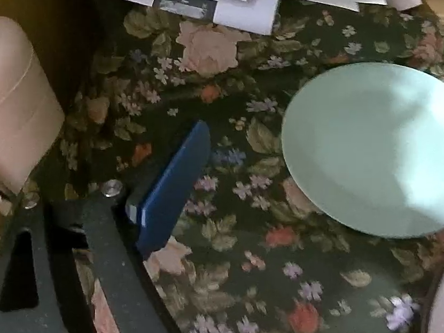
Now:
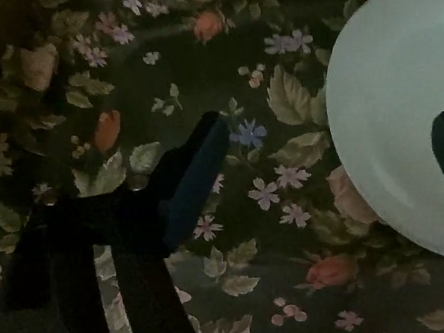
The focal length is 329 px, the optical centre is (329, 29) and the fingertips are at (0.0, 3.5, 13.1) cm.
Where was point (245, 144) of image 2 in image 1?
[232, 161]
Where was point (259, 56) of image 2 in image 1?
[242, 112]
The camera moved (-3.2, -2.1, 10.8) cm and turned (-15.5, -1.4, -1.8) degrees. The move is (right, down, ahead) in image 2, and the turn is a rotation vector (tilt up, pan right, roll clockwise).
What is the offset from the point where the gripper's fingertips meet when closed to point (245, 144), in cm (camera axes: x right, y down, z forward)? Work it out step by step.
In image 1: (232, 161)
Lens distortion: too large to triangulate
Depth by eye ≈ 15.0 cm
Right of the camera ≈ -4.1 cm
Down from the camera ≈ 5.6 cm
From the fingertips = (right, down, depth) - fingertips = (-4.1, 5.6, 15.0) - (0.0, 3.5, 13.1) = (-4.1, 2.1, 1.9) cm
Between the fingers? no
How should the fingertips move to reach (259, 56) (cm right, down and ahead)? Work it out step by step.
In image 1: (242, 112)
Lens distortion: too large to triangulate
Depth by eye ≈ 18.3 cm
Right of the camera = (x - centre x) × depth / focal length = (259 - 329) × 18.3 / 329 = -3.9 cm
Down from the camera = (y - centre y) × depth / focal length = (56 - 29) × 18.3 / 329 = 1.5 cm
From the fingertips = (right, down, depth) - fingertips = (-3.9, 1.5, 18.3) - (0.0, 3.5, 13.1) = (-3.9, -2.0, 5.2) cm
Between the fingers? no
